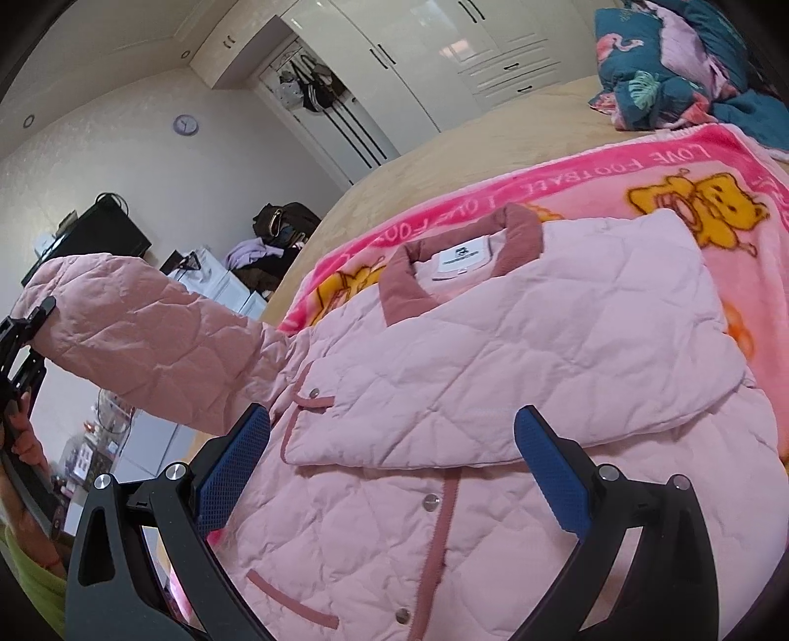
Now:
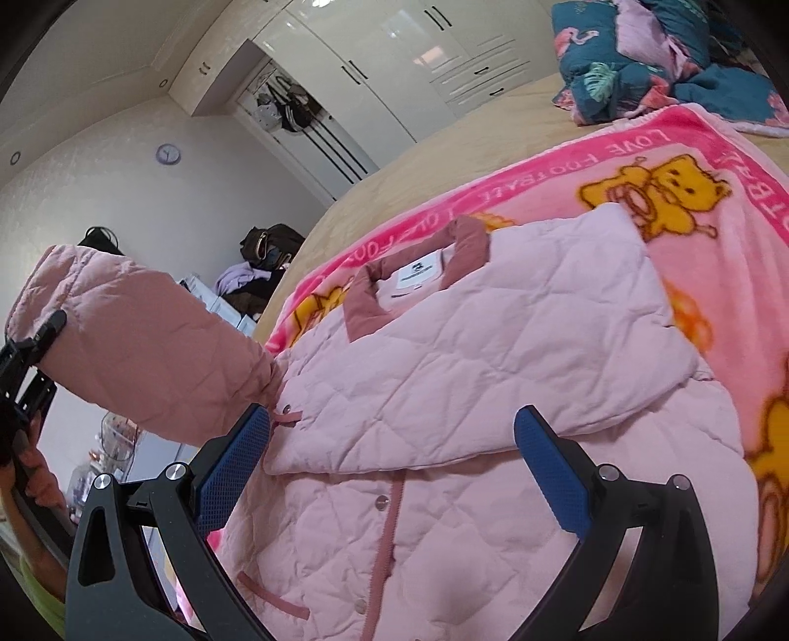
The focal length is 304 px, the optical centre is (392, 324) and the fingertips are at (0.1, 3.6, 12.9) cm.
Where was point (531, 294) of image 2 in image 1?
[601, 288]
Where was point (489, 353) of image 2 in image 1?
[562, 345]
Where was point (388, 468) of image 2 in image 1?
[446, 465]
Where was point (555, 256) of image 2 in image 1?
[622, 253]
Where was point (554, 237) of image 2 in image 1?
[617, 235]
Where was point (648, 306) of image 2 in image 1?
[709, 312]
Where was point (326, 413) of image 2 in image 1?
[366, 401]
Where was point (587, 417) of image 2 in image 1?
[661, 415]
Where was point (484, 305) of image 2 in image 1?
[550, 295]
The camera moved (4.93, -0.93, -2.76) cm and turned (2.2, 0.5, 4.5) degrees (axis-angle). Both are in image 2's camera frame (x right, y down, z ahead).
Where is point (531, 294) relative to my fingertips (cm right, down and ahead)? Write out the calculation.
Same point in image 1: (601, 288)
Lens distortion: too large to triangulate
Depth ≈ 23.2 cm
Right of the camera ≈ 11.5 cm
Down from the camera ≈ -2.5 cm
From the fingertips = (right, down, depth) - fingertips = (11.5, -2.5, 23.2) - (0.1, 3.6, 12.9) = (11.4, -6.1, 10.3) cm
Is that point where the fingertips would close? no
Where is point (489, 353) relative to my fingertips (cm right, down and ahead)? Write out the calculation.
Same point in image 1: (562, 345)
Lens distortion: too large to triangulate
Depth ≈ 22.8 cm
Right of the camera ≈ 7.6 cm
Down from the camera ≈ 2.3 cm
From the fingertips = (right, down, depth) - fingertips = (7.6, 2.3, 22.8) - (0.1, 3.6, 12.9) = (7.5, -1.3, 9.9) cm
Is that point where the fingertips would close? no
